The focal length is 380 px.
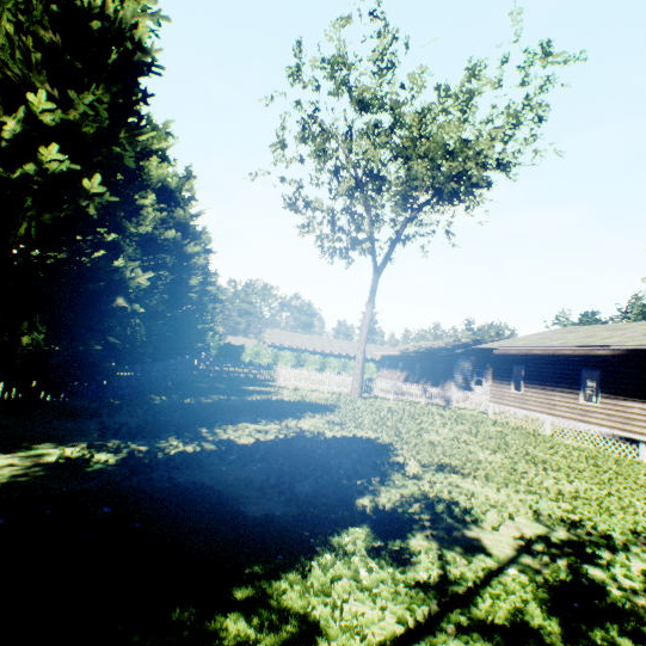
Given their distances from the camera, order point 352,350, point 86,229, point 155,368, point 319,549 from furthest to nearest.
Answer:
point 352,350
point 155,368
point 86,229
point 319,549

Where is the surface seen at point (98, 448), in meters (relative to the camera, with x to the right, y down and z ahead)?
(-4.12, 2.31, 7.27)

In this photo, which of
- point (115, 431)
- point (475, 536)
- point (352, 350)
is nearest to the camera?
point (475, 536)

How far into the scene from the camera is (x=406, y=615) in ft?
11.7

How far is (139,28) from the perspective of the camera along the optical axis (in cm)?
825

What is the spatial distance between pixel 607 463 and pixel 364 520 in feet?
39.2

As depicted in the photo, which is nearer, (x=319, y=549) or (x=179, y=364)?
(x=319, y=549)

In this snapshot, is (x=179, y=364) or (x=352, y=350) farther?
(x=352, y=350)

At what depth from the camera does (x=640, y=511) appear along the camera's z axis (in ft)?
26.1

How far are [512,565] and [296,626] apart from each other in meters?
3.25

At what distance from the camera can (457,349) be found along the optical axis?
32.9 meters

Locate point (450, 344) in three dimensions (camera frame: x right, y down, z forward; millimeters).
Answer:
(13324, 2223, 39243)

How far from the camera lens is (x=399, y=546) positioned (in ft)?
15.6

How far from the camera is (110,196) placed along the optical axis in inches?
323

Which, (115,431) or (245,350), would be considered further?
(245,350)

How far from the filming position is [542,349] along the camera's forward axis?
62.1 feet

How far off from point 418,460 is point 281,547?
604 cm

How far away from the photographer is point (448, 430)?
1614 cm

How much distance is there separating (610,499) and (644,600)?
5.01m

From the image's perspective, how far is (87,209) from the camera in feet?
24.7

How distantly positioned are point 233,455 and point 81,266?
6284 mm

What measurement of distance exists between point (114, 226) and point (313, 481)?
10.8 metres

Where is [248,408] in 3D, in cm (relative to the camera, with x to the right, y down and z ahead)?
(-273, 319, 1442)
